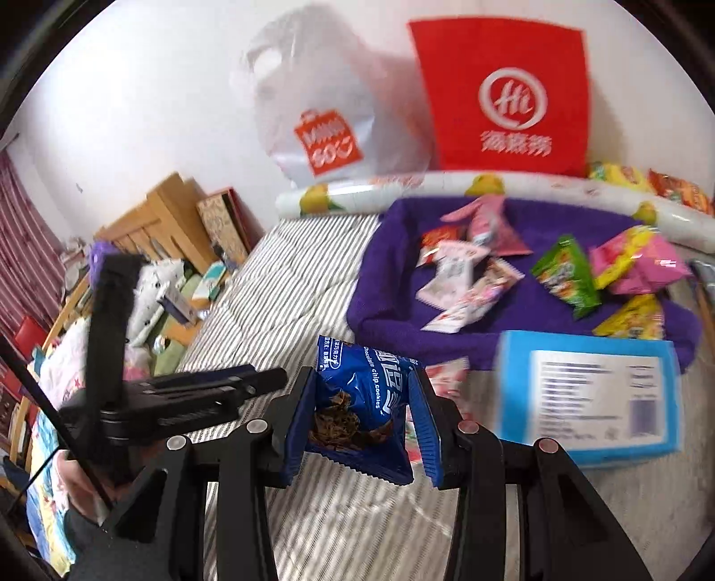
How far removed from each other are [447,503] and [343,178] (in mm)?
410

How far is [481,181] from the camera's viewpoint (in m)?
0.295

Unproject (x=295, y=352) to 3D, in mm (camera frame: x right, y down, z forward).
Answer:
(-70, 50, 275)

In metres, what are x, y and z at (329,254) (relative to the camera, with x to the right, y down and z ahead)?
(-0.047, -0.068, 0.368)

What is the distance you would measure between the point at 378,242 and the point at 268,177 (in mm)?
478

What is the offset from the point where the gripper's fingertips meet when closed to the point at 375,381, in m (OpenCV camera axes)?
(0.004, -0.004, -0.019)

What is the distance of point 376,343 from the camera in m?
0.220

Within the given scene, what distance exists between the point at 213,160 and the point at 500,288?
75.6 centimetres

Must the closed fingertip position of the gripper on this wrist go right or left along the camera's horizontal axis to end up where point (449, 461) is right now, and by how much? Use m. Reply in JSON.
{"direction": "right", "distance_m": 0.022}

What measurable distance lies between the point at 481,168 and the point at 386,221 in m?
0.177

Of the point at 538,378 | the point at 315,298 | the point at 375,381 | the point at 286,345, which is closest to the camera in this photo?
the point at 375,381

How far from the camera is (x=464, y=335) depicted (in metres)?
0.197

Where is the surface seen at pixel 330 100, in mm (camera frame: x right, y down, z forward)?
(-44, -265, 286)

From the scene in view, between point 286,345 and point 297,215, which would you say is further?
point 297,215

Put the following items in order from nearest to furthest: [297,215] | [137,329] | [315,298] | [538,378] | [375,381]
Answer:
1. [375,381]
2. [538,378]
3. [315,298]
4. [297,215]
5. [137,329]

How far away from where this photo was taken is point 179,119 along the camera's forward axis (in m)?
0.502

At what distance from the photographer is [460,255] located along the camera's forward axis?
25.0 cm

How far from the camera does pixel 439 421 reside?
0.077 meters

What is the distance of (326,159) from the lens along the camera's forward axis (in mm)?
368

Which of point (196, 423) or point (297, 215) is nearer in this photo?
point (196, 423)

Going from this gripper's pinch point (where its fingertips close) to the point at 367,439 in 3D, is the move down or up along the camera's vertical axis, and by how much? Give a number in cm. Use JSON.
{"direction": "down", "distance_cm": 2.0}

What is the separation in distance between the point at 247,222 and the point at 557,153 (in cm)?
78.6

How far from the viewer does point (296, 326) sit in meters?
0.301

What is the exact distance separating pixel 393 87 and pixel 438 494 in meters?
0.478

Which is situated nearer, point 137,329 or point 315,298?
point 315,298

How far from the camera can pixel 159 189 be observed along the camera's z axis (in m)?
0.579

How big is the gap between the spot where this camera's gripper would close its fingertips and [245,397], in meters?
0.089
